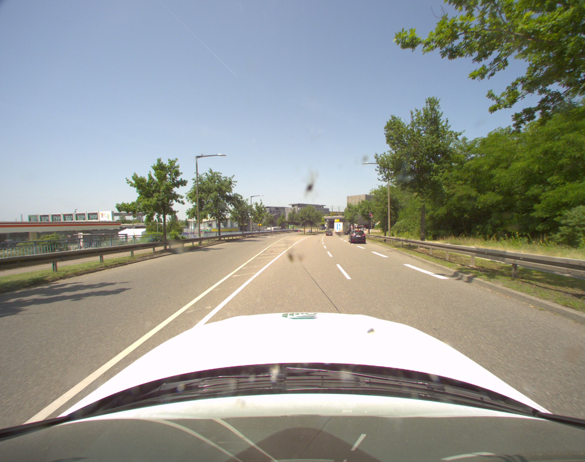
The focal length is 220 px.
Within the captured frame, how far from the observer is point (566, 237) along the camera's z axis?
38.6ft

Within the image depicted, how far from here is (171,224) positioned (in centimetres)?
5568

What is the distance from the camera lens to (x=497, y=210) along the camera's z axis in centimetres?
1951

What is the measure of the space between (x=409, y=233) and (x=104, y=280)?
104ft

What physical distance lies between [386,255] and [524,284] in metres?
7.93

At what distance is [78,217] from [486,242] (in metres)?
38.6

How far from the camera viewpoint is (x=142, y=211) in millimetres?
13865

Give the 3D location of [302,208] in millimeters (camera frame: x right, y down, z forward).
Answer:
(2200, -7321, 76902)

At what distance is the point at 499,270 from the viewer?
7082 millimetres

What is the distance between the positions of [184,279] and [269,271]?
9.35 ft

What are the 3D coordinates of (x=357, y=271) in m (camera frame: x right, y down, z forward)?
(2.25, 1.52, 8.07)

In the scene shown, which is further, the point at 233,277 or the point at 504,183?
the point at 504,183

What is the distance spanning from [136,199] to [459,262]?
18254 mm

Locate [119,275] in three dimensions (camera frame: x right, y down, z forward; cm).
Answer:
(-622, 158, 766)

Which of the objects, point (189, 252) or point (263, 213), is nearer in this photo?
point (189, 252)

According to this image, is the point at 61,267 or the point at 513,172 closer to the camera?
the point at 61,267

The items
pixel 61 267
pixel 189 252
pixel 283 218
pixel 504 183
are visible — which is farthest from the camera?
pixel 283 218

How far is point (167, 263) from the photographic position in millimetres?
10398

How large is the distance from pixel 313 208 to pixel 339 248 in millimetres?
55070

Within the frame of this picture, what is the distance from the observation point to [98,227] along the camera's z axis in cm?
2199

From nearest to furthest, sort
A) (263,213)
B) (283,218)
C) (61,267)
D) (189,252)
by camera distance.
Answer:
(61,267) < (189,252) < (263,213) < (283,218)

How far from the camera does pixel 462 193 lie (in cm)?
1788

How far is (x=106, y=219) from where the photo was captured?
23.6 metres
